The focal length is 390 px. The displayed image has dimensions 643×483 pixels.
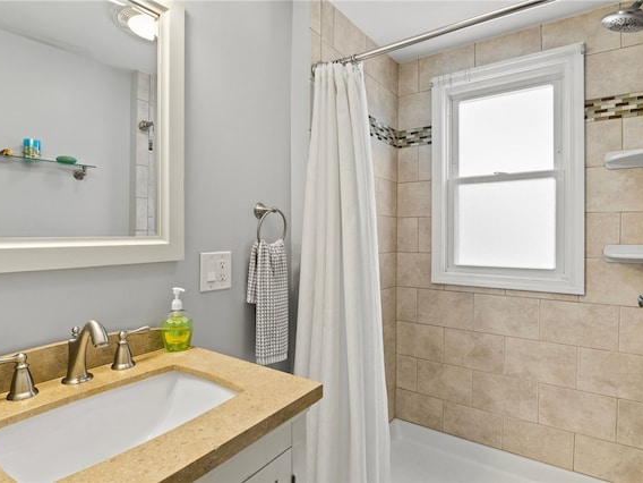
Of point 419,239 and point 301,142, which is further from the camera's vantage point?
point 419,239

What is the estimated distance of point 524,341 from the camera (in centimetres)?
212

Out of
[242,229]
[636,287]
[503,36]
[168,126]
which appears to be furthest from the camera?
[503,36]

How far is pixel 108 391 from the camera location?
2.92 ft

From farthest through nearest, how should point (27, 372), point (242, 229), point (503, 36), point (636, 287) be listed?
point (503, 36) > point (636, 287) > point (242, 229) > point (27, 372)

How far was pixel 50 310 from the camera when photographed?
36.6 inches

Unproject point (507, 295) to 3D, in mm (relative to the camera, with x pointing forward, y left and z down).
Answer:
(2168, -1030, 298)

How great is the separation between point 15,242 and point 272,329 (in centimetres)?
84

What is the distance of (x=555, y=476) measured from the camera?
203cm

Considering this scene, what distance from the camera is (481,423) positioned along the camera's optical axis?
7.32 ft

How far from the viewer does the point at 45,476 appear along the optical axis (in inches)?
29.1

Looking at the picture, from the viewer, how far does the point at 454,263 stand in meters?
2.35

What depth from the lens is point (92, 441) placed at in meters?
0.83

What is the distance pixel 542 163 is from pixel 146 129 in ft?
6.45

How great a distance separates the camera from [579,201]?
1957 millimetres

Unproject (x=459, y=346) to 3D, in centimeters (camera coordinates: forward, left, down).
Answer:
(230, -81, 62)

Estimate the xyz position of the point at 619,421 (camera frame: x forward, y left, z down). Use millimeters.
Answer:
(1887, -1426, 859)

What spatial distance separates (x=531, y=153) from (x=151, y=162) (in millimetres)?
1952

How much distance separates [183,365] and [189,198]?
0.53 m

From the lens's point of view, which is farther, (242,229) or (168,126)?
(242,229)

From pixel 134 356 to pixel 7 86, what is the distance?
73 cm

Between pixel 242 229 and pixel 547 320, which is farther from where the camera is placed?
pixel 547 320

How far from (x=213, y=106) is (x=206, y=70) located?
12 centimetres
